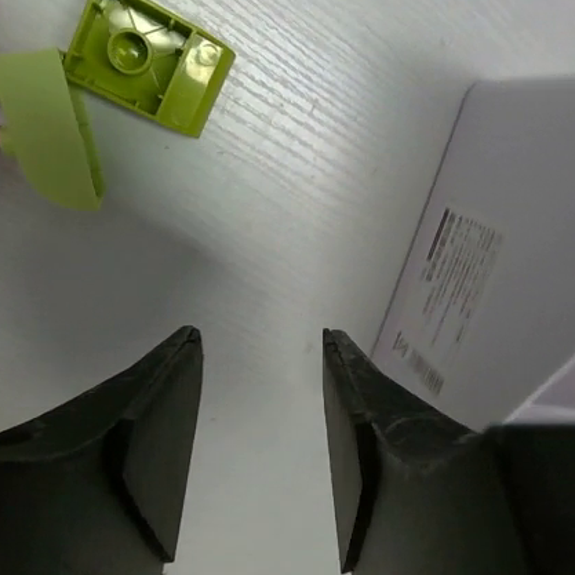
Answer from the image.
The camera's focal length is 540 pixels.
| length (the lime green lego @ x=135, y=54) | 1.8 inches |
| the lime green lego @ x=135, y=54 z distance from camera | 6.8 inches |
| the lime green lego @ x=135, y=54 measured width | 1.3 inches |
